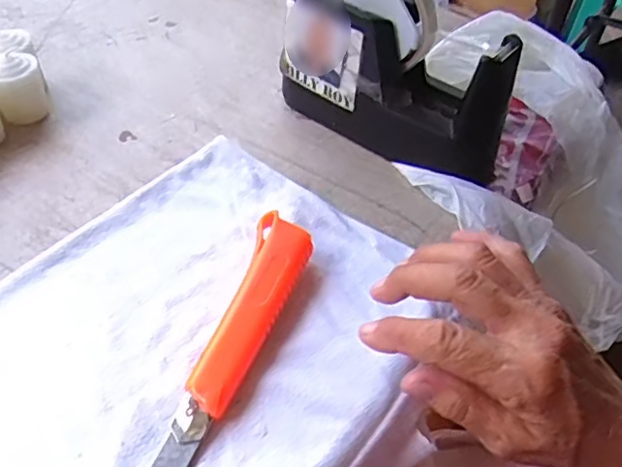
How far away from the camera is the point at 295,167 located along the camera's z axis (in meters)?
0.444

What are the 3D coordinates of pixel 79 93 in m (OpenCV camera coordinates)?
(-0.200, -0.121, 0.505)

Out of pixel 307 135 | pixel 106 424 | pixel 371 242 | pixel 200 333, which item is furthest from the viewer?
pixel 307 135

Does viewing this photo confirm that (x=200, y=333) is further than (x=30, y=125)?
No

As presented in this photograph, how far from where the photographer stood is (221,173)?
42.4cm

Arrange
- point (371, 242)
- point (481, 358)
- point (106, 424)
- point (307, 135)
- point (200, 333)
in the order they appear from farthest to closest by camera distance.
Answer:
point (307, 135)
point (371, 242)
point (200, 333)
point (106, 424)
point (481, 358)

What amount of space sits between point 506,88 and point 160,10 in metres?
0.387

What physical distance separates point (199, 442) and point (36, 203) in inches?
8.49

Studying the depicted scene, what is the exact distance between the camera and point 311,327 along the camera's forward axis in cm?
34.1

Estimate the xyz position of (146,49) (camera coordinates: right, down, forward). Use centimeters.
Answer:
(-15.7, -17.6, 55.9)

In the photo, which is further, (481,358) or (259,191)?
(259,191)

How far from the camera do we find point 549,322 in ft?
0.867

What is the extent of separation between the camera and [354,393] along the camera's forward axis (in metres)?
0.316

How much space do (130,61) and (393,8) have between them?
272 millimetres

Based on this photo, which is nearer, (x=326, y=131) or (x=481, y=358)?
(x=481, y=358)

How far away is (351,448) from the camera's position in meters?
0.301

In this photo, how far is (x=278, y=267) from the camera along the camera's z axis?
34.4cm

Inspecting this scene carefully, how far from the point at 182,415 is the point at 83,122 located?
28.1 cm

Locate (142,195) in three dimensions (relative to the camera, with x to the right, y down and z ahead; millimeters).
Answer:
(-117, -27, 408)

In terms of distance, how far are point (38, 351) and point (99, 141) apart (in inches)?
7.55

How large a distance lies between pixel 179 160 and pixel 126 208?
6.4cm

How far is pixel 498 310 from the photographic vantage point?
0.266 m

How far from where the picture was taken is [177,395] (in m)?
0.307
